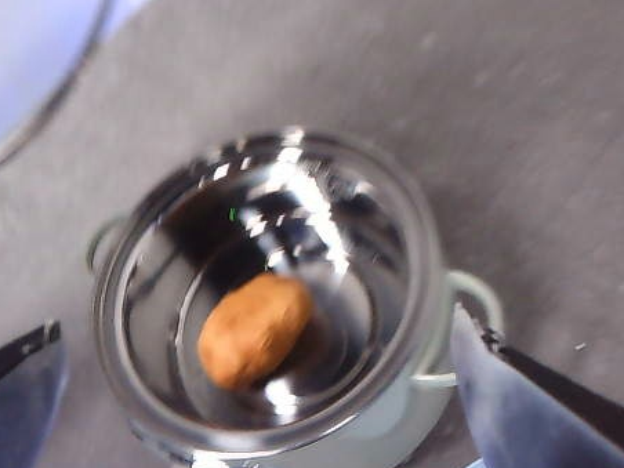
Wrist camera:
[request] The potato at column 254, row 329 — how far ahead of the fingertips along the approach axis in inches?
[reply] 9.7
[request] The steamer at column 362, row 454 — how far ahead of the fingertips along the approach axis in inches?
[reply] 7.2
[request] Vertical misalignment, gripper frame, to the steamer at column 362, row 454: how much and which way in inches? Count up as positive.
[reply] -7.7
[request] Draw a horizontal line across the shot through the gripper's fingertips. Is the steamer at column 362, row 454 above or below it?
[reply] below
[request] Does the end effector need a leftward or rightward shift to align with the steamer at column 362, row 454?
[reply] right
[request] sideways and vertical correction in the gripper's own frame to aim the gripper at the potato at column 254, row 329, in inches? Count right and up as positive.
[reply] -0.2, -5.9
